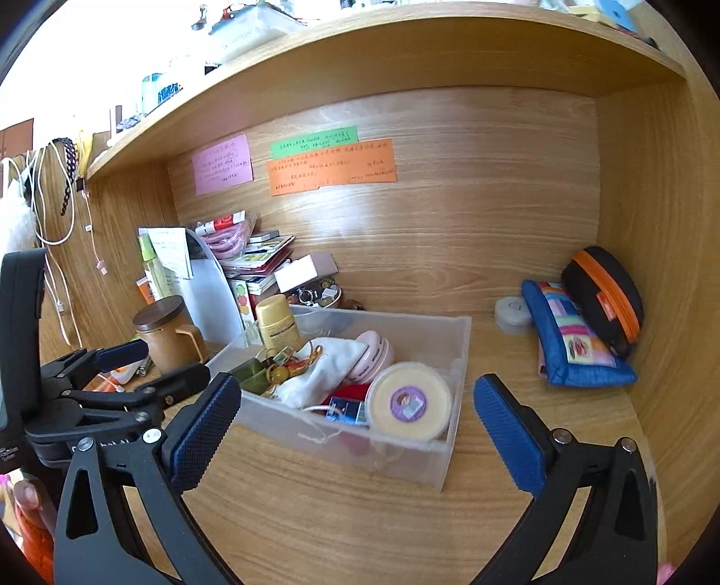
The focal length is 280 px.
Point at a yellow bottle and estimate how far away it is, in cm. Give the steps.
Location: (277, 321)
Endpoints: (259, 333), (295, 317)
Apparent size = sqrt((295 - 259)**2 + (333 - 317)**2) = 39 px
True size ~ 4.8 cm
Distance = focal length * true size / apparent size = 280 * 4.8 / 39 = 34.5 cm
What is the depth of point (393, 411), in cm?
19.9
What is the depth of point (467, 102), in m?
0.28
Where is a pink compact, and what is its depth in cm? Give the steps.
Location: (374, 356)
Endpoints: (364, 383), (380, 335)
Apparent size = sqrt((380 - 364)**2 + (383 - 335)**2) = 51 px
True size ~ 5.5 cm
Distance = focal length * true size / apparent size = 280 * 5.5 / 51 = 30.2 cm
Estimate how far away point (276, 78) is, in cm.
19.2
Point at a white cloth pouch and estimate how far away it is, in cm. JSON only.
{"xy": [322, 367], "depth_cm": 27.1}
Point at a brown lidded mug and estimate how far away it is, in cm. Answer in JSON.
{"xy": [167, 331], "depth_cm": 30.8}
